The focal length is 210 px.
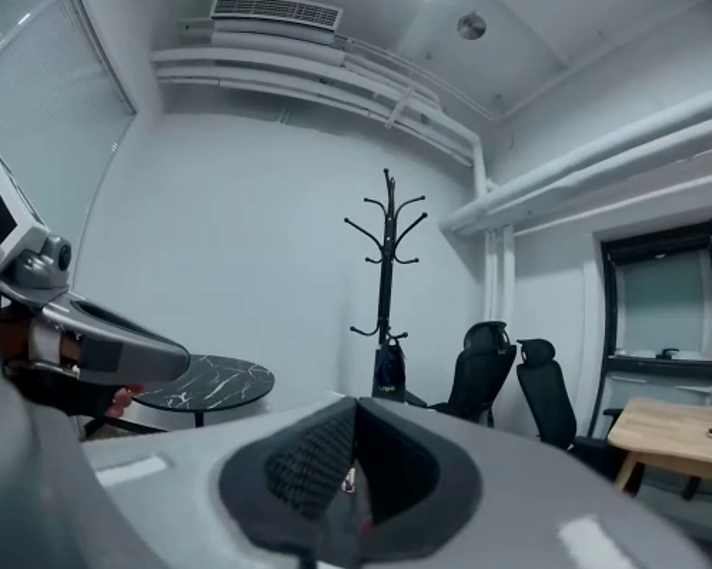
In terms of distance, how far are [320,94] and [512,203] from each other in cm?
174.0

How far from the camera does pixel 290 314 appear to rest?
4.885 ft

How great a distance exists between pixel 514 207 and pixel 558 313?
878mm

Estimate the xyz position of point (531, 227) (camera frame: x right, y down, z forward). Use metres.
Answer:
(1.543, -0.515, 1.563)

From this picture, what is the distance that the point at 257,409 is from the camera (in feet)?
4.461

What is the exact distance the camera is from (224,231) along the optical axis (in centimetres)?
139.2

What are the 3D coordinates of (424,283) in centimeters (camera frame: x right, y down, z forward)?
(60.9, -1.4, 186.6)

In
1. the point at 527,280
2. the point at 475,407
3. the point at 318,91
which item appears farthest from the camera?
the point at 527,280

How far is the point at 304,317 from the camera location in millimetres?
1519

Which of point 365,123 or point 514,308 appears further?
point 365,123

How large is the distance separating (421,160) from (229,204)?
6.042 ft

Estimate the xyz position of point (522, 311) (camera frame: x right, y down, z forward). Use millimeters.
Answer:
(1429, 224, 1566)

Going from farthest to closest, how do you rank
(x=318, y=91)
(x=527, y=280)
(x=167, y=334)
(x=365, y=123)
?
(x=365, y=123)
(x=527, y=280)
(x=318, y=91)
(x=167, y=334)

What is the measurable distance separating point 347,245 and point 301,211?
438 millimetres

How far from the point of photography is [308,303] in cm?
153.7

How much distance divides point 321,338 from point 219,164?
1.569m

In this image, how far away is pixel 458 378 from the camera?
97.6 centimetres

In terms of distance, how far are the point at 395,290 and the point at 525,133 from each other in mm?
1881

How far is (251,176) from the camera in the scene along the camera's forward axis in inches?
58.16

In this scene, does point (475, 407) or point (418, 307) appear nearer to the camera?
point (475, 407)

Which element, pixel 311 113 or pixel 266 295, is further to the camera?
pixel 311 113

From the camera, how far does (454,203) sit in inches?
82.39

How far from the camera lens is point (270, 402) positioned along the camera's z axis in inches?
54.81
